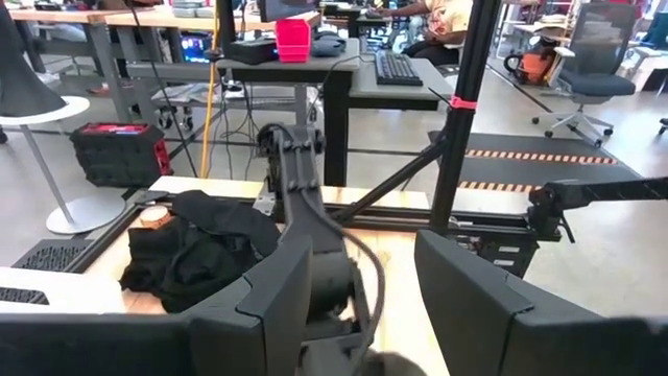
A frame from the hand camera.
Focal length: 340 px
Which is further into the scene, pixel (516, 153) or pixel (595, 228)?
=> Pixel (516, 153)
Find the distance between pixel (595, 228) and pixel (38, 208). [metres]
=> 3.37 meters
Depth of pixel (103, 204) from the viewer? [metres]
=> 2.05 meters
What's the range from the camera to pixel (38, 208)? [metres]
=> 2.03 meters
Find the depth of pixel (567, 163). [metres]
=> 2.71 meters
